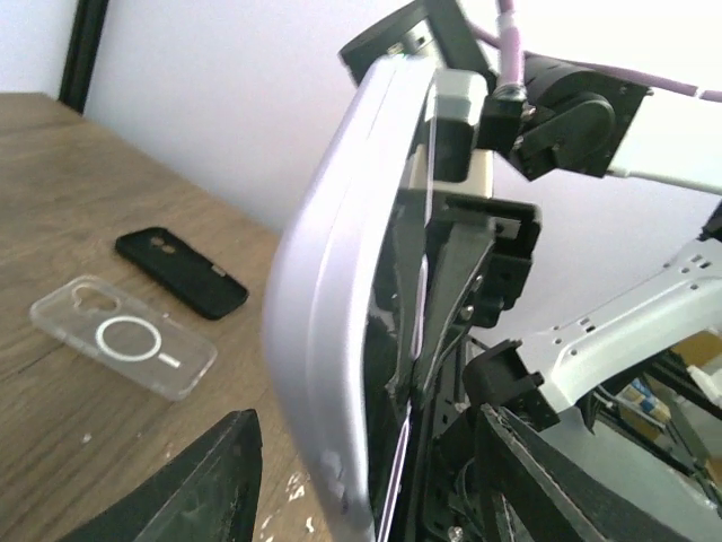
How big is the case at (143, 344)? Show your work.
True span ≈ 15.2 cm
Endpoints: (51, 293), (201, 376)
Apparent span = √((201 - 51)² + (376 - 293)²) = 171 px
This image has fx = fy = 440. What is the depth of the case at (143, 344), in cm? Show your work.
Distance = focal length × true span / apparent span = 440 × 15.2 / 171 = 39.1 cm
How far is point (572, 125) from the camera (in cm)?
24.5
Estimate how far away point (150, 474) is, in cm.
32.3
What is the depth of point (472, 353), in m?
0.718
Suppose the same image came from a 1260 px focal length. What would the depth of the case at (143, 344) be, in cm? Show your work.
Distance = focal length × true span / apparent span = 1260 × 15.2 / 171 = 112.0 cm
